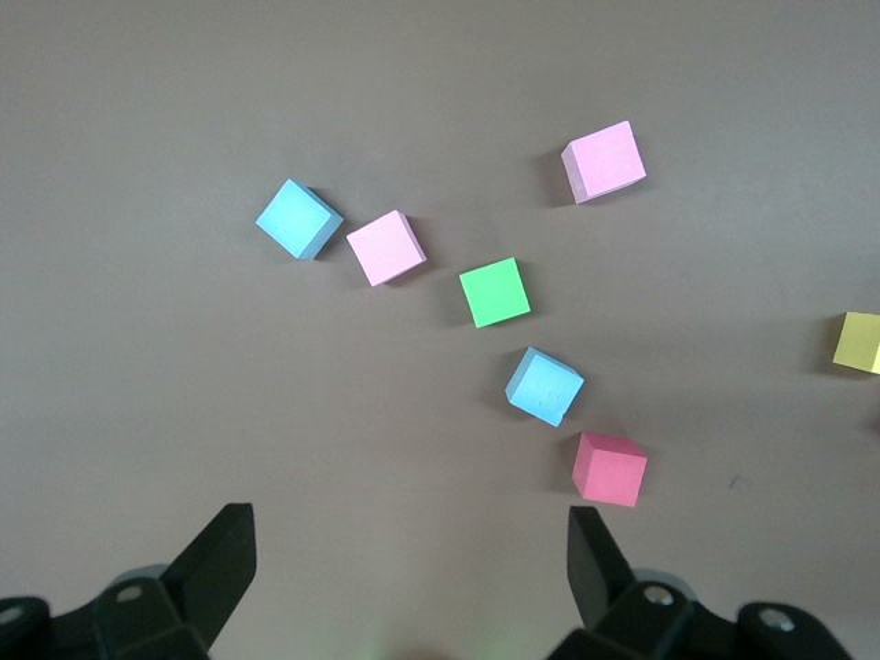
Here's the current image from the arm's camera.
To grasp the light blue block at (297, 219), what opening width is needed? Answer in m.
Approx. 0.069 m
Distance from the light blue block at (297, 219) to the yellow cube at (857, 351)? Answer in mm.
Approx. 626 mm
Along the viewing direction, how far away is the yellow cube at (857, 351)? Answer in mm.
Approx. 580 mm
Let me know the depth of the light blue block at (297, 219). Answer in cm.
Approx. 56.5 cm
